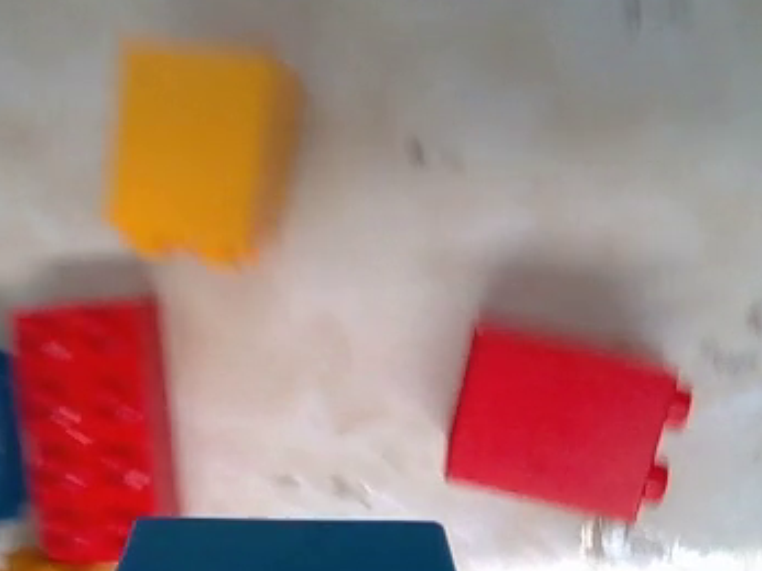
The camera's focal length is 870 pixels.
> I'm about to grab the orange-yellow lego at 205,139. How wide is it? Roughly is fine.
36 mm
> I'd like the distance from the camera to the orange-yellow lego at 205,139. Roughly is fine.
173 mm
